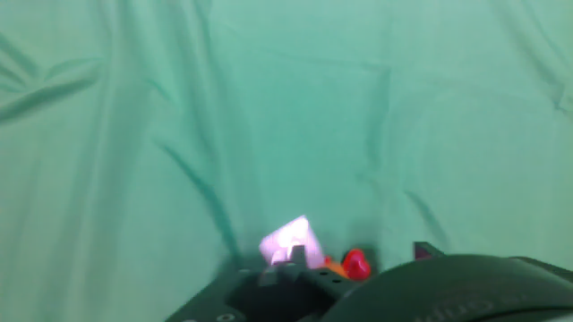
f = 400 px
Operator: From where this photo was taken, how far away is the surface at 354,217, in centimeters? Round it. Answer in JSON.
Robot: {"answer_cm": 37}
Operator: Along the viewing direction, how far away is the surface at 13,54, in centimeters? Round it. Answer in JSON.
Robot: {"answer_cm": 34}
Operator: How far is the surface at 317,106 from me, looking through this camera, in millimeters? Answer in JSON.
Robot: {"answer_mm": 372}
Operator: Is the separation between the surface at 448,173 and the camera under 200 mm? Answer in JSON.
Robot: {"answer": false}
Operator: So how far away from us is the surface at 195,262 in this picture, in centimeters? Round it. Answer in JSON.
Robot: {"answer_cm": 35}
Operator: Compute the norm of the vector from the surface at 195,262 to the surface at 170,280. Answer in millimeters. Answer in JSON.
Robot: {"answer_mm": 25}
